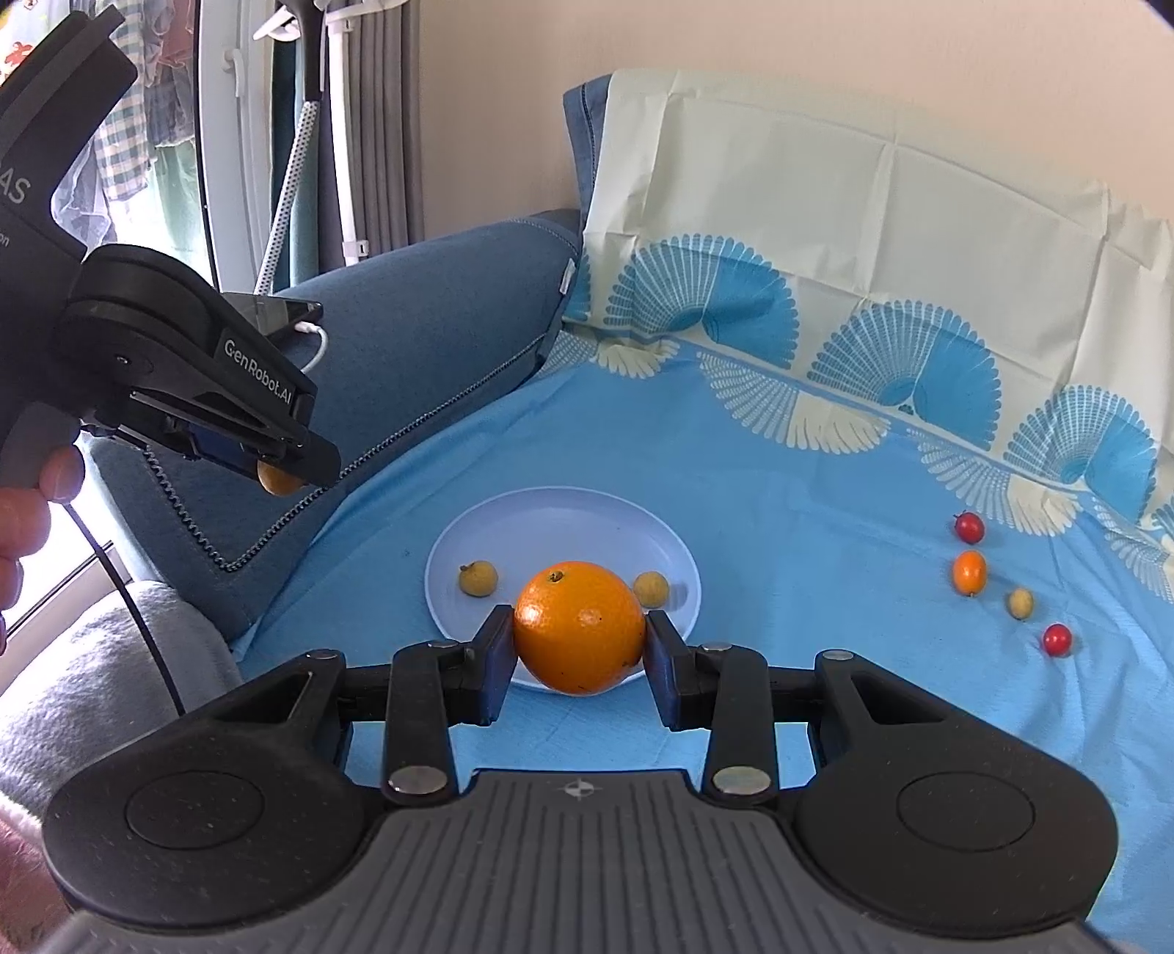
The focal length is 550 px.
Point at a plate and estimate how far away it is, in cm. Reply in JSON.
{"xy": [523, 531], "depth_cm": 43.9}
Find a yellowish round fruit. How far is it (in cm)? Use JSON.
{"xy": [478, 577], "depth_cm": 37.9}
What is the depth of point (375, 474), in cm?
47.7
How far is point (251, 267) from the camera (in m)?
0.958
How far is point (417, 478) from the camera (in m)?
0.495
